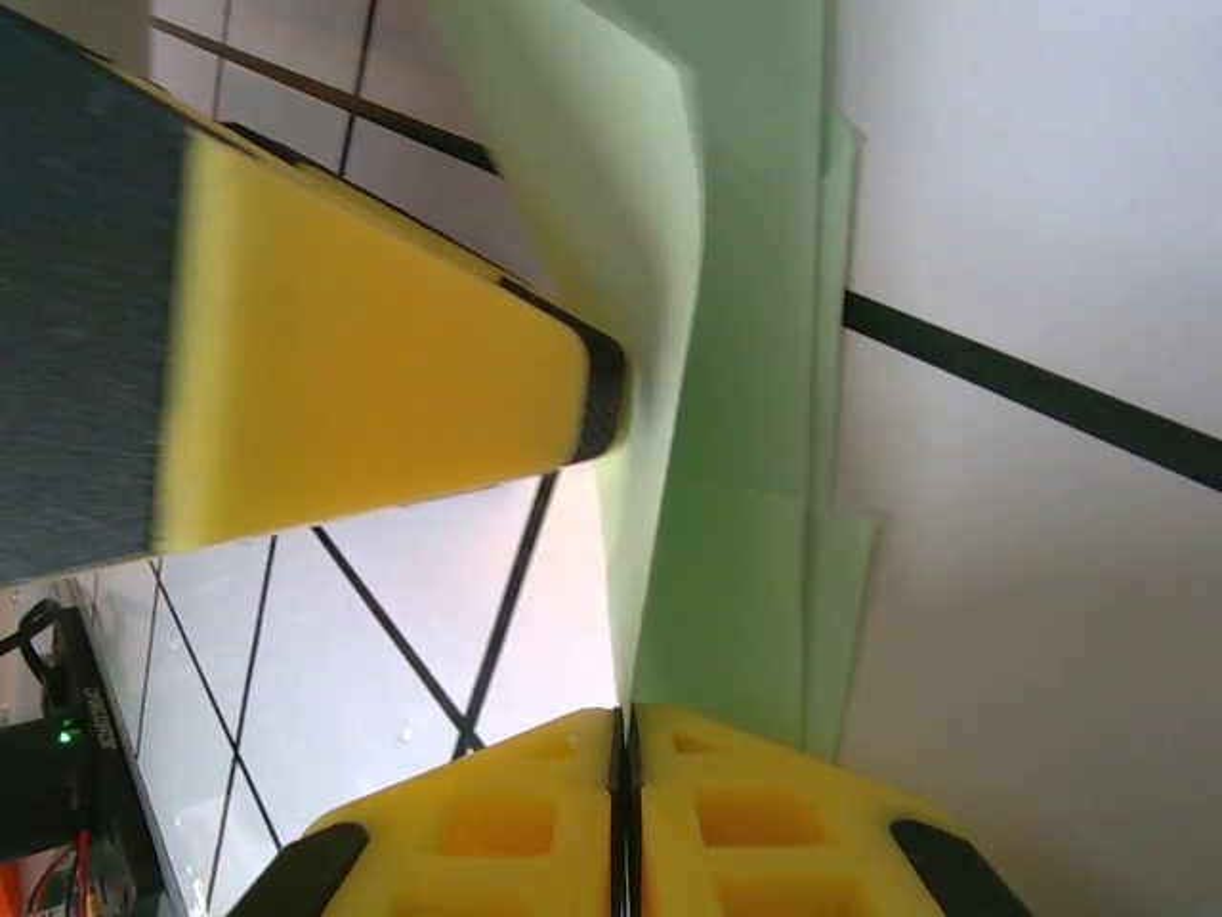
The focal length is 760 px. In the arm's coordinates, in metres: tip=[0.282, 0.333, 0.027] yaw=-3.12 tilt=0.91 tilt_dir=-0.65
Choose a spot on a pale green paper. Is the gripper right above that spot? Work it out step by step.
Pale green paper: pixel (583, 104)
Spot straight below the gripper: (700, 720)
Error right in the image ~ -0.017 m
Error up in the image ~ 0.092 m
Image right, in the arm's axes = (cos(yaw), sin(yaw)) = (cos(-3.12), sin(-3.12)) = (-1.000, -0.022)
Image up, in the arm's axes = (-sin(yaw), cos(yaw)) = (0.022, -1.000)
Move = error right * image right + error up * image up = -0.017 * (-1.000, -0.022) + 0.092 * (0.022, -1.000) = (0.019, -0.092) m
Goal = tip + move = (0.282, 0.333) + (0.019, -0.092) = (0.301, 0.241) m
Length of the move = sqrt(0.019**2 + (-0.092)**2) = 0.094 m
Lined up (within 0.02 m)? 0.094 >= 0.02, so no
